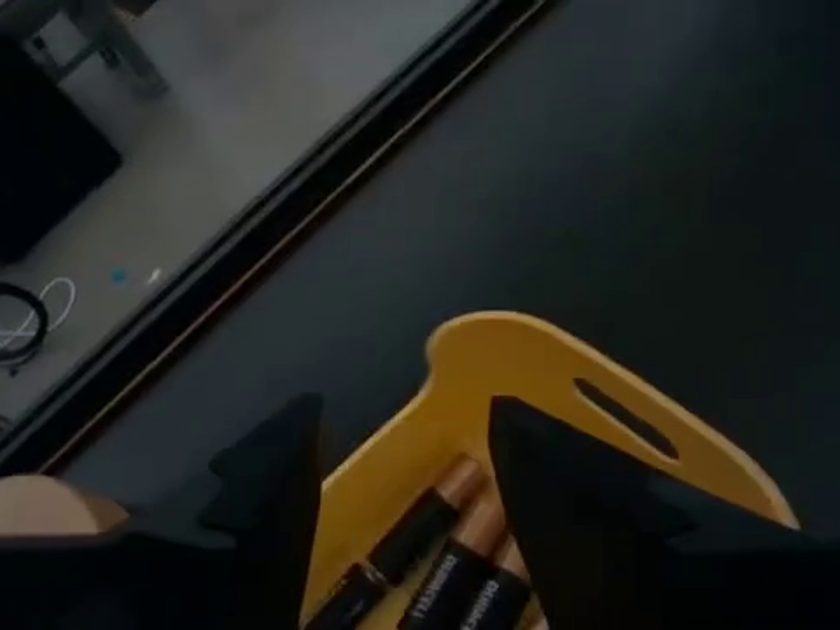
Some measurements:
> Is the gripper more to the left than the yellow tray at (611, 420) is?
Yes
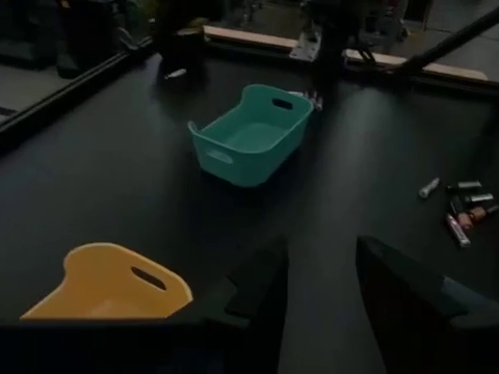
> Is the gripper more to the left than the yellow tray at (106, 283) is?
No
